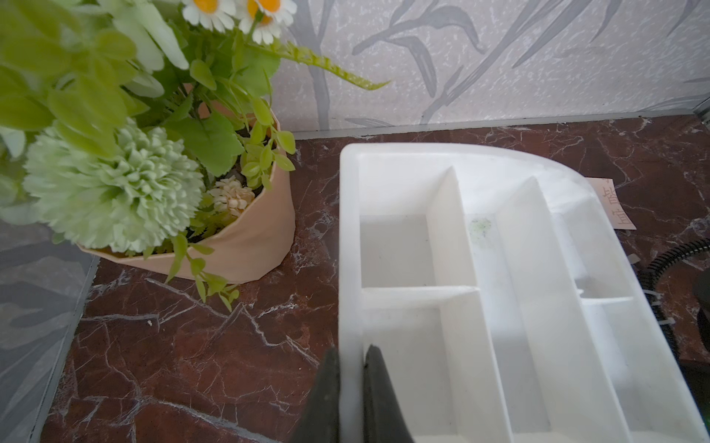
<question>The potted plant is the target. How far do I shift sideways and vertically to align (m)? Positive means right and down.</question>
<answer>(-0.096, -0.064)</answer>
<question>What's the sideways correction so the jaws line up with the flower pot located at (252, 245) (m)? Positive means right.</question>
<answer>-0.101</answer>
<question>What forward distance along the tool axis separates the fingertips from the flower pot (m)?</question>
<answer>0.149</answer>
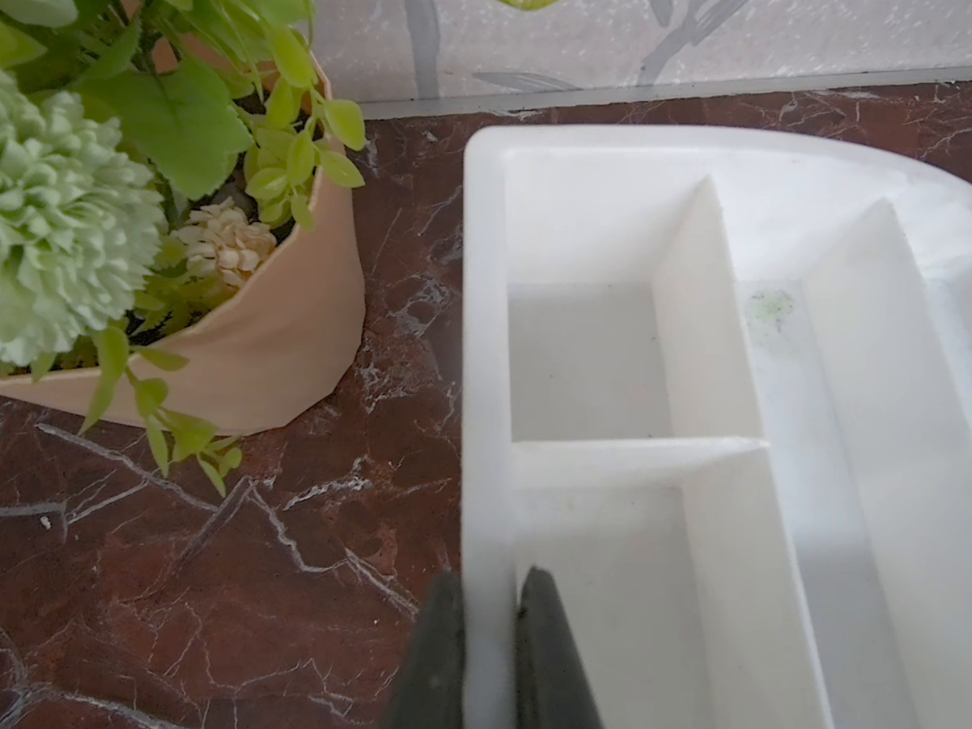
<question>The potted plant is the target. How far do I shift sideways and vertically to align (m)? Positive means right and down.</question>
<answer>(-0.096, -0.064)</answer>
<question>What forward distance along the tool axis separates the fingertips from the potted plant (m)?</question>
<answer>0.054</answer>
